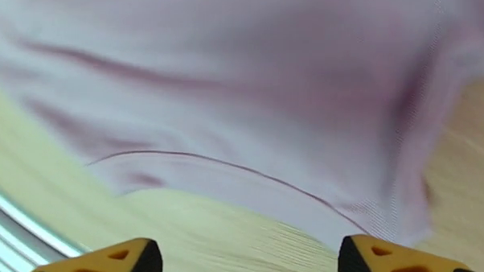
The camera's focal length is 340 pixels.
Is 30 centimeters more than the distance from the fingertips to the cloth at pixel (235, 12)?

yes

